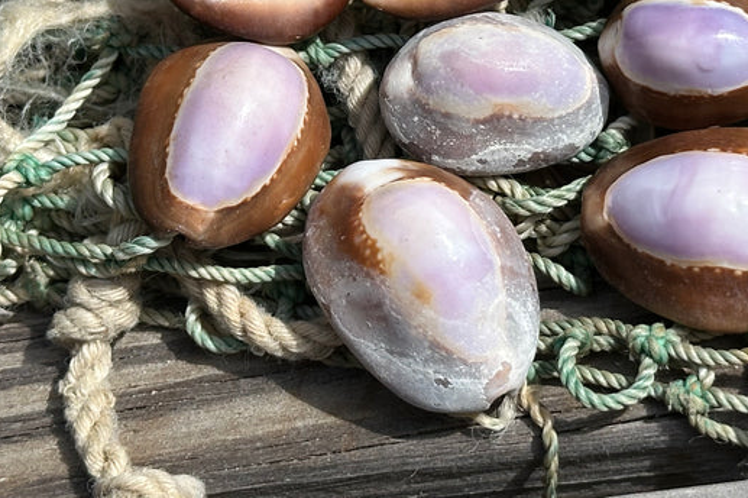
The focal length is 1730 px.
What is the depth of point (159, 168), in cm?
22.0
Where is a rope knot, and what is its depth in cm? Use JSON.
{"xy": [96, 310], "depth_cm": 22.8}
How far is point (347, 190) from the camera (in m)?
0.222
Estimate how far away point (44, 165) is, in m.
0.229
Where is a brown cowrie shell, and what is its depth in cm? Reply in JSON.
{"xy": [716, 229], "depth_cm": 21.6}
